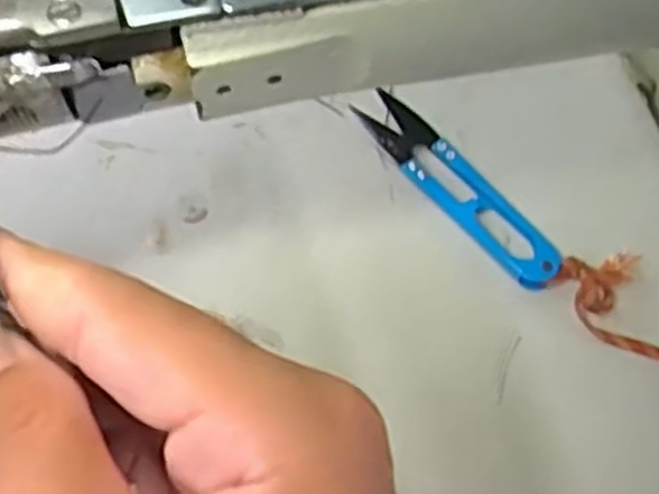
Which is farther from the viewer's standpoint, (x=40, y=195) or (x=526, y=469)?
(x=40, y=195)

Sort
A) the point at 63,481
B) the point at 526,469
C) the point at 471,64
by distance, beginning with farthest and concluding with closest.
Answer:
1. the point at 526,469
2. the point at 471,64
3. the point at 63,481

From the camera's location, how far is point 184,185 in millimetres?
335

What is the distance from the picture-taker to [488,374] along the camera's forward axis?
30.2cm

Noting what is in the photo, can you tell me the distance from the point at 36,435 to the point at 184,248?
0.172m

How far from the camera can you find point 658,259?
1.038ft

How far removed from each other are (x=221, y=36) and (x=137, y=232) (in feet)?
0.441

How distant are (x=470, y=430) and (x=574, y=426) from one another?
0.035m

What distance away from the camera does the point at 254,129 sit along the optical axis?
34.5 centimetres

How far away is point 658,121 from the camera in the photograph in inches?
13.57

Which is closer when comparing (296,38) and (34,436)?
(34,436)

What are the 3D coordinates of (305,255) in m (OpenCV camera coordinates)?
(-0.009, 0.003, 0.323)

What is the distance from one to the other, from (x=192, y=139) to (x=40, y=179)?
58 mm

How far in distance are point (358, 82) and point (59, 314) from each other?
0.100m

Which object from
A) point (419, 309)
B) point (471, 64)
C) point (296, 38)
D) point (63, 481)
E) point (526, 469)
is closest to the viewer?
point (63, 481)

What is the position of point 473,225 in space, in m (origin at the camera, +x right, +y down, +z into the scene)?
(0.053, -0.008, 0.323)

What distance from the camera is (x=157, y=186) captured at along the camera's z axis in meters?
0.335

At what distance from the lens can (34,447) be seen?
15.2cm

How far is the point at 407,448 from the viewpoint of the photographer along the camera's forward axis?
0.964ft

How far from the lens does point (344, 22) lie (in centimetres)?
20.8

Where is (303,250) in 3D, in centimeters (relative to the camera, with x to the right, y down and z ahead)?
(-1.0, 0.1, 32.4)

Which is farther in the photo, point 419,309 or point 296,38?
point 419,309

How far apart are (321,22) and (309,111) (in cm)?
14.3
